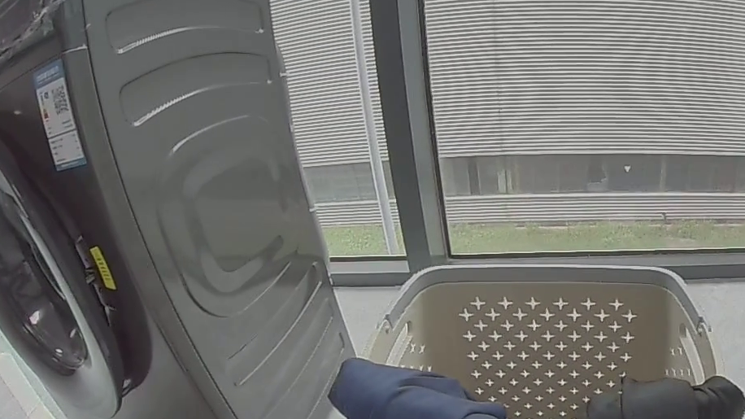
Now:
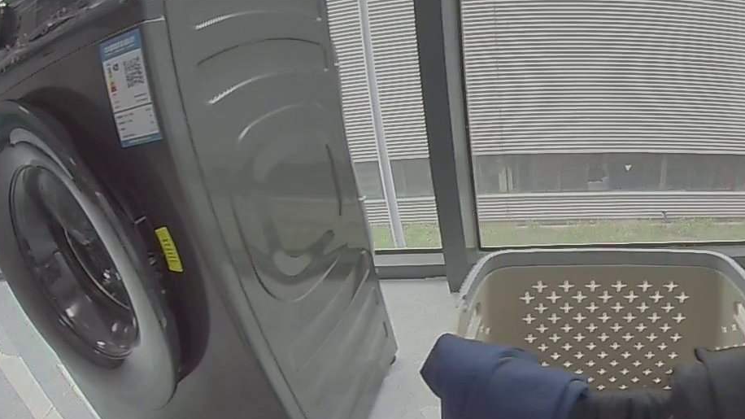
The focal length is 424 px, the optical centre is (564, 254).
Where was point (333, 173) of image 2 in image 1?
[278, 184]
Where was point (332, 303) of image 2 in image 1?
[281, 312]
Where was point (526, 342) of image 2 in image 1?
[465, 361]
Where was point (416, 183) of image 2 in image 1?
[384, 190]
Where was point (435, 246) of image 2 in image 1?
[405, 253]
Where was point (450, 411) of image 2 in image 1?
out of view
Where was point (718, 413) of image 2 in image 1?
out of view
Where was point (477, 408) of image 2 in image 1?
out of view
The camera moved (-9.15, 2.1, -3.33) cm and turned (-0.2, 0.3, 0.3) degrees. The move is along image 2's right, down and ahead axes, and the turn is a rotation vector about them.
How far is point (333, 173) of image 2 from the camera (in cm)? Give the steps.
Same point in image 1: (278, 184)
Lens distortion: too large to triangulate
Depth ≈ 64.4 cm
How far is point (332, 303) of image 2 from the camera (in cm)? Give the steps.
Same point in image 1: (281, 312)
Lens distortion: too large to triangulate
Depth ≈ 63.8 cm
